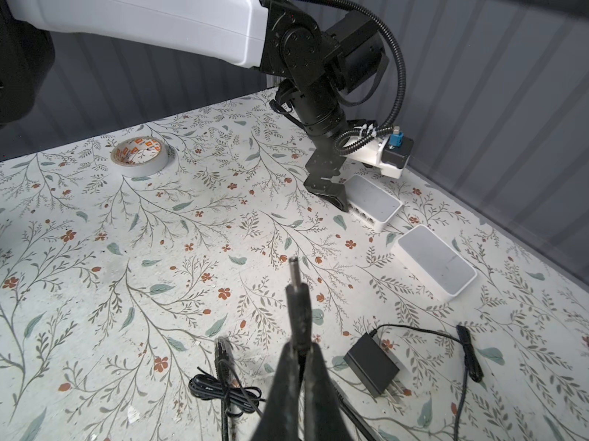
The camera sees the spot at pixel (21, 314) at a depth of 31.1cm.
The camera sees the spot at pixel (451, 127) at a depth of 45.7cm.
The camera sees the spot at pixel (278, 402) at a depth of 6.6cm.
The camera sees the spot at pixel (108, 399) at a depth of 26.4cm.
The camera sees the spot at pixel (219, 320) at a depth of 31.7cm.
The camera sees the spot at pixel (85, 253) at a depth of 36.6cm.
